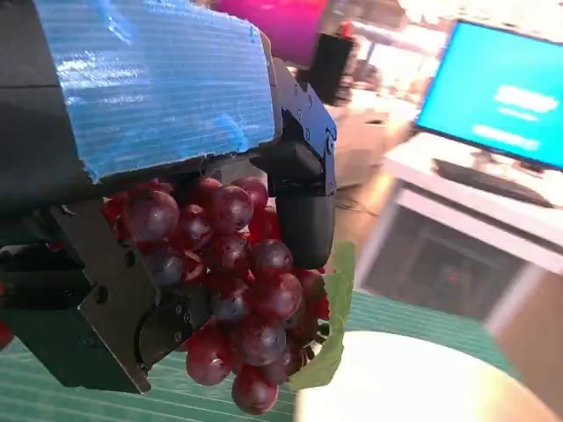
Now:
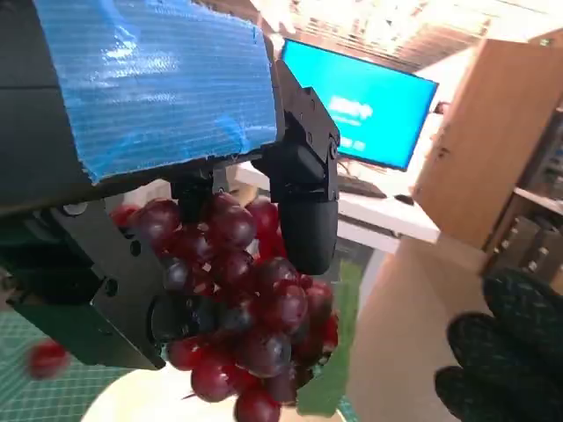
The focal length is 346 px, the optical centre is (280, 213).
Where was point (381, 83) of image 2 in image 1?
out of view
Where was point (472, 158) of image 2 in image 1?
out of view
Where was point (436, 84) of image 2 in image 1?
out of view
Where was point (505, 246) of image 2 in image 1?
out of view
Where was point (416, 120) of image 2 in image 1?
out of view
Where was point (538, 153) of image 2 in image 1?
out of view
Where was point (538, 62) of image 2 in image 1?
out of view
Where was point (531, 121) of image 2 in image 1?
out of view
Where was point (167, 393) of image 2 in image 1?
[358, 361]
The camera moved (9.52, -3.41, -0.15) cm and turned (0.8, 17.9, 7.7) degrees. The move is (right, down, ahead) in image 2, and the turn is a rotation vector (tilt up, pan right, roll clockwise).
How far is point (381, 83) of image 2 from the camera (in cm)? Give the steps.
Match in image 1: out of view, so can't triangulate
Estimated depth ~ 121.3 cm
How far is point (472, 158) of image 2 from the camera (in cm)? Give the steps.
Match in image 1: out of view, so can't triangulate
Estimated depth ~ 316.6 cm
